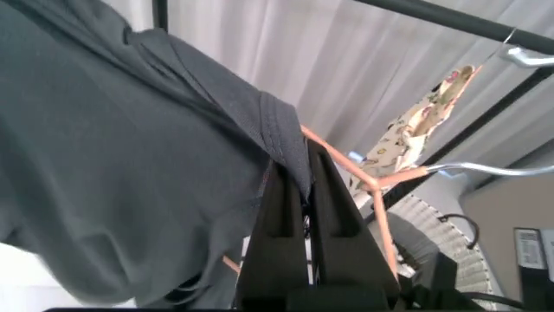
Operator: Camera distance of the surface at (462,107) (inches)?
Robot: That's 54.7 in.
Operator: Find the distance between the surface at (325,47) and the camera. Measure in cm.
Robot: Its depth is about 110.9 cm.
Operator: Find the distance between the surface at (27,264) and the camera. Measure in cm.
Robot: I'd say 104.4 cm.
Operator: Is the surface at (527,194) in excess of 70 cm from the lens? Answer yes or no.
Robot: yes
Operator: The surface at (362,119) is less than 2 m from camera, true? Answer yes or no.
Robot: yes
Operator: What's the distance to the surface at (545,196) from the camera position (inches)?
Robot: Roughly 56.6 in from the viewpoint.
